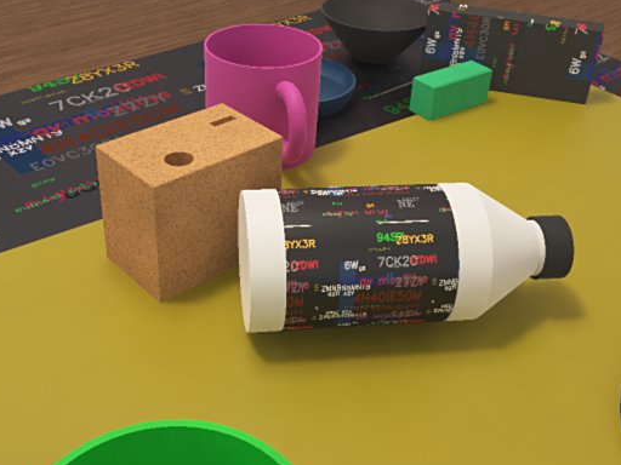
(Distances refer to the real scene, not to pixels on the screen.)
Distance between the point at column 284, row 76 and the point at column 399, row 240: 6.2 inches
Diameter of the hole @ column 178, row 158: 0.5 inches
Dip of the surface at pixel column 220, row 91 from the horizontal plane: 90 degrees
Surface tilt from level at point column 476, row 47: 90 degrees
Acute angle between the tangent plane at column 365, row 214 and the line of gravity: 70 degrees
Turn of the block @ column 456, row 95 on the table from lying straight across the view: 38 degrees
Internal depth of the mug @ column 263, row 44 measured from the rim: 2.5 inches
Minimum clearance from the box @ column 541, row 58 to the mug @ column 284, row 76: 5.0 inches
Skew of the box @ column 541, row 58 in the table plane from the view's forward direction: 78 degrees
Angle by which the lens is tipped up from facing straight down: 55 degrees
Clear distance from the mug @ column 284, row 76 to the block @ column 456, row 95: 3.3 inches
